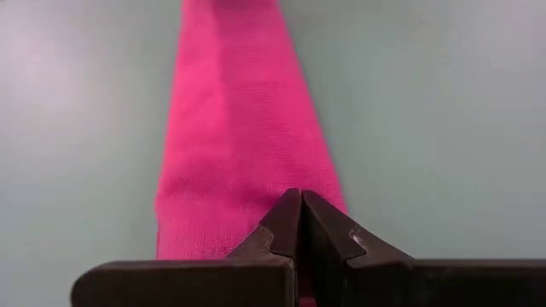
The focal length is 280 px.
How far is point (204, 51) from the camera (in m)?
0.142
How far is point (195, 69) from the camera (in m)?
0.140
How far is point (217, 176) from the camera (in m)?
0.116
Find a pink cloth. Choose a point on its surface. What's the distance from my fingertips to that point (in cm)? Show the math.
Where the fingertips would meet: pixel (301, 203), depth ~ 11.0 cm
Pink cloth: pixel (247, 150), depth ~ 11.8 cm
Forward = object depth - fingertip depth = 11.8 - 11.0 = 0.8 cm
Right of the fingertips ~ -2.2 cm
Down from the fingertips ~ -2.1 cm
Distance = sqrt(forward**2 + right**2 + down**2) = sqrt(0.8**2 + (-2.2)**2 + (-2.1)**2) = 3.1 cm
